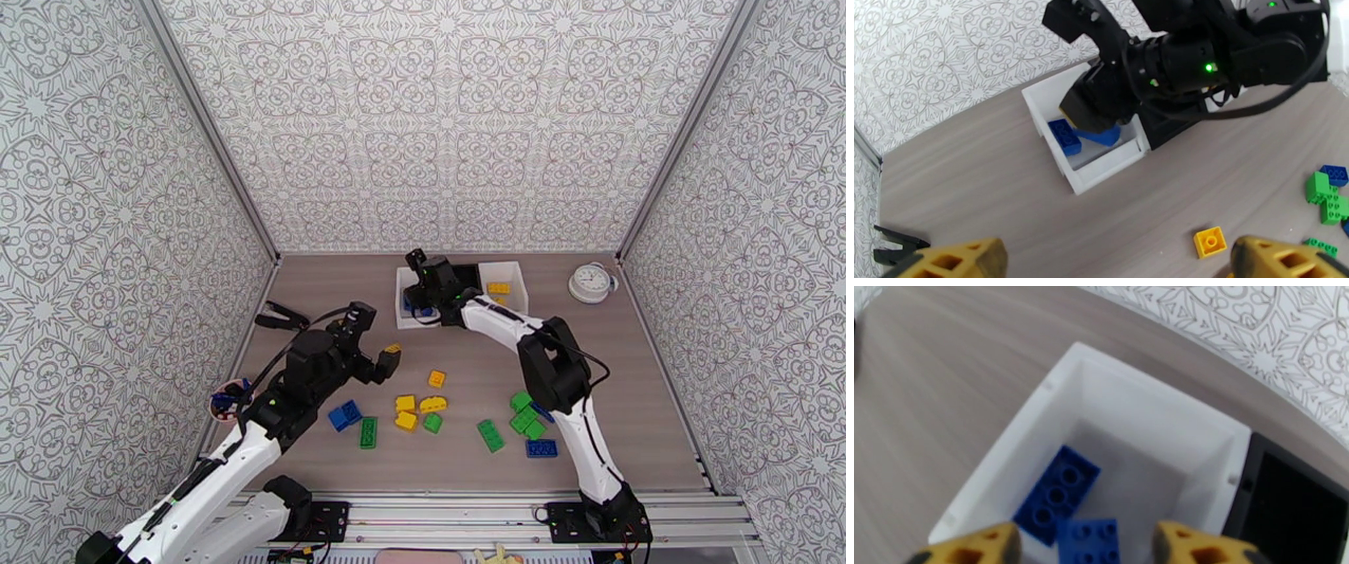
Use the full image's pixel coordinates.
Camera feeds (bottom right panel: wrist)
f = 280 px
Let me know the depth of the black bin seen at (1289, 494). I'd estimate 14.2 cm.
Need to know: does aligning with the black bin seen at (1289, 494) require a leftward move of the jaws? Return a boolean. False
